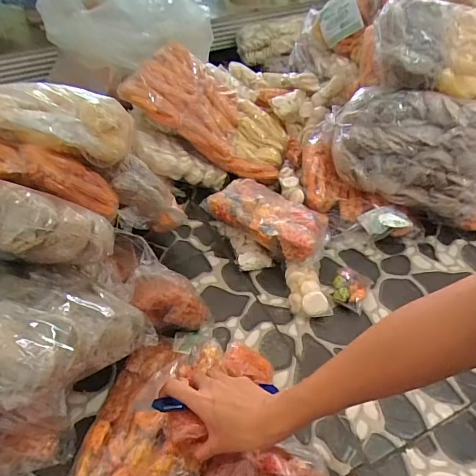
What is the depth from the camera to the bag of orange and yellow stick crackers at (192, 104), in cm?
85.4
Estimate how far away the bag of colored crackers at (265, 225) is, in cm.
71.6
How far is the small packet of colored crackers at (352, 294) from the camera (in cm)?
65.4
